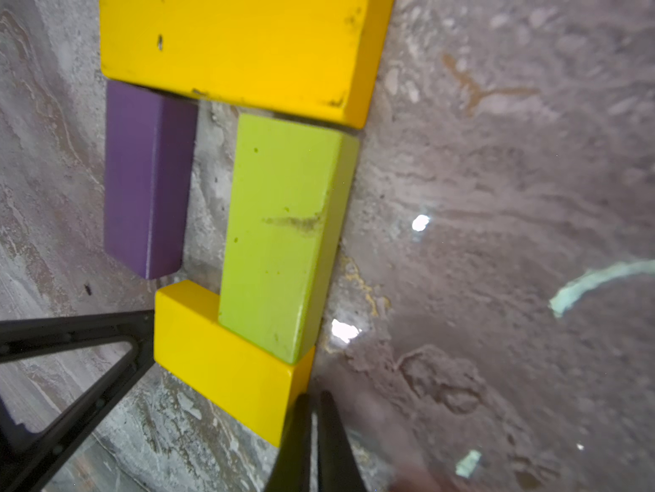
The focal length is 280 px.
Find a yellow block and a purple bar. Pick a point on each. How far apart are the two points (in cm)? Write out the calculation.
Yellow block: at (253, 385), depth ~ 8.9 cm
Purple bar: at (149, 120), depth ~ 8.9 cm
Gap in the image plane ~ 8.4 cm
Depth gap = 8.9 - 8.9 = 0.0 cm
Total distance = sqrt(gap in the image plane**2 + depth gap**2) = sqrt(8.4**2 + 0.0**2) = 8.4 cm
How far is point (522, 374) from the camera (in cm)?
6.9
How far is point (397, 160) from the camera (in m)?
0.073
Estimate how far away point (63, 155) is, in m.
0.143
